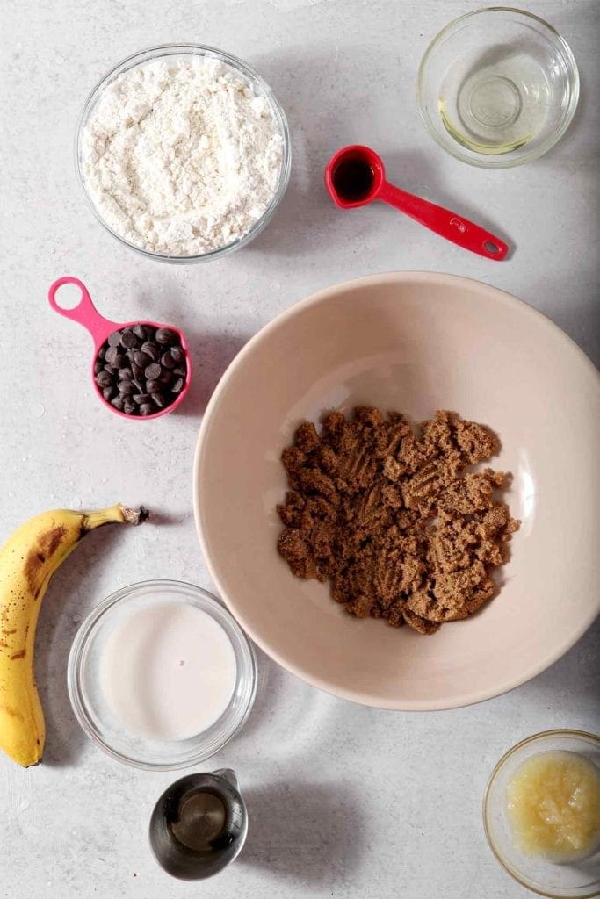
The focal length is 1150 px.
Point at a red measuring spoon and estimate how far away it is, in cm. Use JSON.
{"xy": [372, 185], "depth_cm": 68.5}
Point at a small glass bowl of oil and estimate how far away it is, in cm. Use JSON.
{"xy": [497, 87], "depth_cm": 69.8}
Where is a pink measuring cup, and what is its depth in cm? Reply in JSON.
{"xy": [102, 334], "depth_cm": 66.9}
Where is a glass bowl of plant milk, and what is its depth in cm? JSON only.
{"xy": [161, 674], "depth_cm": 70.8}
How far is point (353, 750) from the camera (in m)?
0.699
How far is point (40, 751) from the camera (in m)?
0.691
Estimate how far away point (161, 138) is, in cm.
66.2
